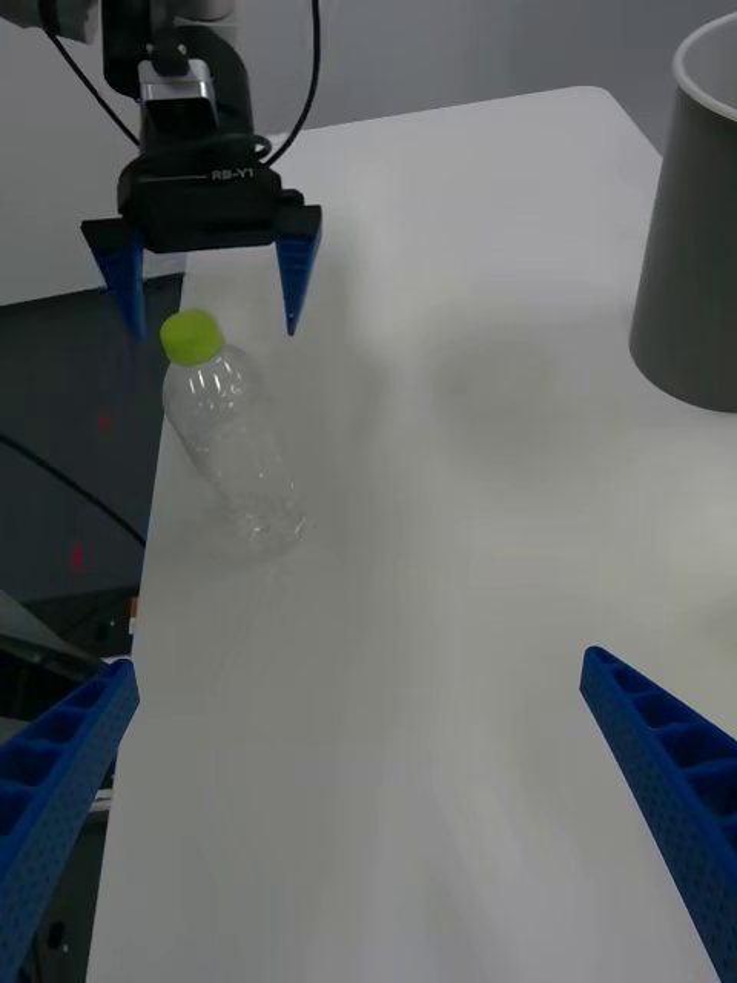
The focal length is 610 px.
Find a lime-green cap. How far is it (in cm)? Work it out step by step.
Location: (192, 335)
Endpoints: (165, 347), (218, 326)
Size in the image = √((218 - 165)² + (347 - 326)²) = 57 px
Actual size ≈ 2.9 cm
Depth = focal length · actual size / size in the image = 610 · 2.9 / 57 = 31.0 cm
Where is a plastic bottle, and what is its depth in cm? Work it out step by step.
Location: (215, 401)
Endpoints: (189, 453), (269, 406)
Size in the image = √((269 - 189)² + (453 - 406)²) = 93 px
Actual size ≈ 5.3 cm
Depth = focal length · actual size / size in the image = 610 · 5.3 / 93 = 34.8 cm
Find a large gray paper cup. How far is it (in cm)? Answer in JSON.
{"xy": [684, 329], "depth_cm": 46.6}
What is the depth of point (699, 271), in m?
0.431
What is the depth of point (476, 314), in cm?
58.3
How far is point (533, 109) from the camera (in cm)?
80.2
